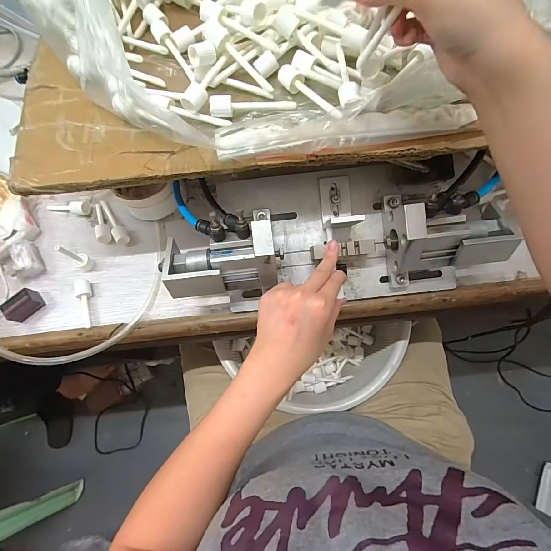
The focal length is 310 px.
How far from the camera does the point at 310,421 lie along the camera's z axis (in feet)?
1.422

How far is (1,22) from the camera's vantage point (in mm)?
521

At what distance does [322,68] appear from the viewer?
1.012 feet

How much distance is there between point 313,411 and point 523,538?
1.168 feet

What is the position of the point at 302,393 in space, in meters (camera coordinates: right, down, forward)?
(0.050, 0.223, 0.592)

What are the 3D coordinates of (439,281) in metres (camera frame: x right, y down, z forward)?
(0.205, 0.008, 0.391)

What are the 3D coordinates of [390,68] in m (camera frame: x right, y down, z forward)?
(0.119, -0.214, 0.325)

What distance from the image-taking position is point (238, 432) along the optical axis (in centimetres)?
28.2

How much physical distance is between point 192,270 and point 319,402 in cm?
35.3

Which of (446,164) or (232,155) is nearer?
(232,155)

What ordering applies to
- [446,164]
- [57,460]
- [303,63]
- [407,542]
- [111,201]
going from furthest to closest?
[57,460] > [111,201] > [446,164] > [303,63] > [407,542]

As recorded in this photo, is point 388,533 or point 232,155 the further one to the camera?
point 232,155

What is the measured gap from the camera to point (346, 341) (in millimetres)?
655

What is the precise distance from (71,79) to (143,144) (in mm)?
123

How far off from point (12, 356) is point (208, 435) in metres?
0.251

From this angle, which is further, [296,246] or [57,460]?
[57,460]

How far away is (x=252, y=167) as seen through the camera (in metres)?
0.300

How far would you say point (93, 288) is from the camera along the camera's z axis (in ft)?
1.380

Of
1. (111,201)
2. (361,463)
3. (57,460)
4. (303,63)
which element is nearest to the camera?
(361,463)

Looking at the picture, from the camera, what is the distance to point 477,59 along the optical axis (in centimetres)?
20.0

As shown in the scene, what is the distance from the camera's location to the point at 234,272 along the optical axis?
34.0 cm

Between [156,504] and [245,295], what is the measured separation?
0.220 metres

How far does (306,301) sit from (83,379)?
907 mm
